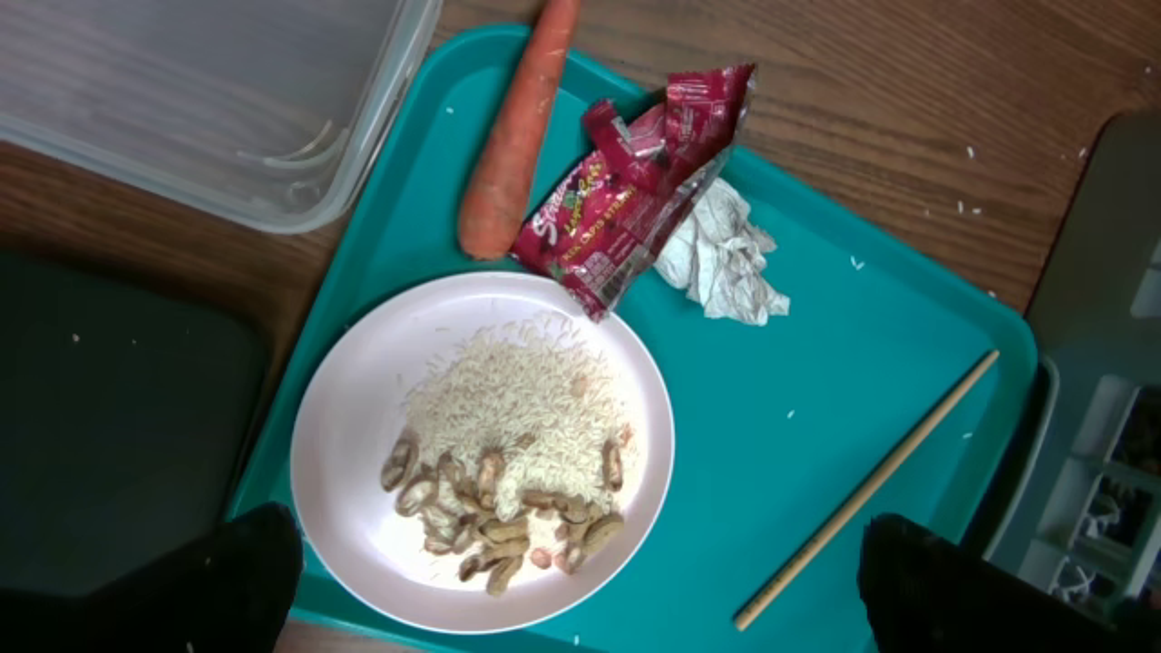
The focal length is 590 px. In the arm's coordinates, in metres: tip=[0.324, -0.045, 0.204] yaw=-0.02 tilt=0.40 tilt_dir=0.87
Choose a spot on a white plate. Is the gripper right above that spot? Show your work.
White plate: pixel (409, 332)
Going straight down, the gripper lands at: (472, 336)
Error right in the image: about -0.029 m
Error up in the image: about 0.003 m
Image right, in the arm's axes = (cos(yaw), sin(yaw)) = (cos(-0.02), sin(-0.02)) = (1.000, -0.020)
Image up, in the arm's axes = (-sin(yaw), cos(yaw)) = (0.020, 1.000)
Move = error right * image right + error up * image up = -0.029 * (1.000, -0.020) + 0.003 * (0.020, 1.000) = (-0.029, 0.004) m
Target = tip + move = (0.324, -0.045) + (-0.029, 0.004) = (0.295, -0.041) m
Length of the move = sqrt((-0.029)^2 + 0.004^2) = 0.029 m
Lined up (within 0.02 m)? 0.029 >= 0.02, so no
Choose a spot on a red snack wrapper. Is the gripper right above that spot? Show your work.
Red snack wrapper: pixel (594, 236)
Going straight down, the gripper lands at: (472, 336)
Error right in the image: about 0.058 m
Error up in the image: about 0.049 m
Image right, in the arm's axes = (cos(yaw), sin(yaw)) = (cos(-0.02), sin(-0.02)) = (1.000, -0.020)
Image up, in the arm's axes = (-sin(yaw), cos(yaw)) = (0.020, 1.000)
Move = error right * image right + error up * image up = 0.058 * (1.000, -0.020) + 0.049 * (0.020, 1.000) = (0.059, 0.048) m
Target = tip + move = (0.324, -0.045) + (0.059, 0.048) = (0.383, 0.003) m
Length of the move = sqrt(0.059^2 + 0.048^2) = 0.076 m
Lined up (within 0.02 m)? 0.076 >= 0.02, so no
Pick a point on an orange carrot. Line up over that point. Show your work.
Orange carrot: pixel (494, 205)
Going straight down, the gripper lands at: (472, 336)
Error right in the image: about 0.009 m
Error up in the image: about 0.062 m
Image right, in the arm's axes = (cos(yaw), sin(yaw)) = (cos(-0.02), sin(-0.02)) = (1.000, -0.020)
Image up, in the arm's axes = (-sin(yaw), cos(yaw)) = (0.020, 1.000)
Move = error right * image right + error up * image up = 0.009 * (1.000, -0.020) + 0.062 * (0.020, 1.000) = (0.010, 0.062) m
Target = tip + move = (0.324, -0.045) + (0.010, 0.062) = (0.334, 0.017) m
Length of the move = sqrt(0.010^2 + 0.062^2) = 0.063 m
Lined up to begin with (within 0.02 m)? 0.063 >= 0.02, so no
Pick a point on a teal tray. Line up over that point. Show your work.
Teal tray: pixel (853, 363)
Going straight down, the gripper lands at: (472, 336)
Error right in the image: about 0.228 m
Error up in the image: about -0.023 m
Image right, in the arm's axes = (cos(yaw), sin(yaw)) = (cos(-0.02), sin(-0.02)) = (1.000, -0.020)
Image up, in the arm's axes = (-sin(yaw), cos(yaw)) = (0.020, 1.000)
Move = error right * image right + error up * image up = 0.228 * (1.000, -0.020) + (-0.023) * (0.020, 1.000) = (0.228, -0.028) m
Target = tip + move = (0.324, -0.045) + (0.228, -0.028) = (0.552, -0.073) m
Length of the move = sqrt(0.228^2 + (-0.028)^2) = 0.230 m
Lined up to begin with (within 0.02 m)? 0.230 >= 0.02, so no
